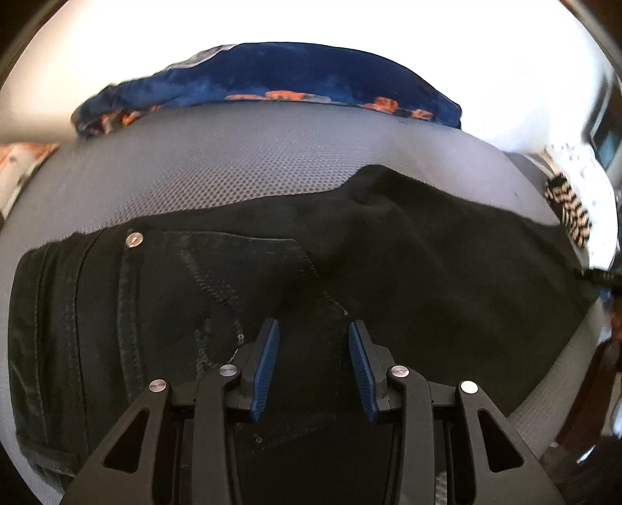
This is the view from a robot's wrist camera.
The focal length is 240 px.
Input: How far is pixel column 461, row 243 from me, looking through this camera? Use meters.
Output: 0.180 m
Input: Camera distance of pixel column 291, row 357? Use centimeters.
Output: 11.2 cm
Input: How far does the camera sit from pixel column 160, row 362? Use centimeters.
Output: 8.9 cm
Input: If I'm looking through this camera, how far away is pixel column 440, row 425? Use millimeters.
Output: 61 mm
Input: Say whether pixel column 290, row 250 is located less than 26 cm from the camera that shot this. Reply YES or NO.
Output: YES
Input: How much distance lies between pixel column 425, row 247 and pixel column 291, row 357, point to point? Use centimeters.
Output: 12.5 cm
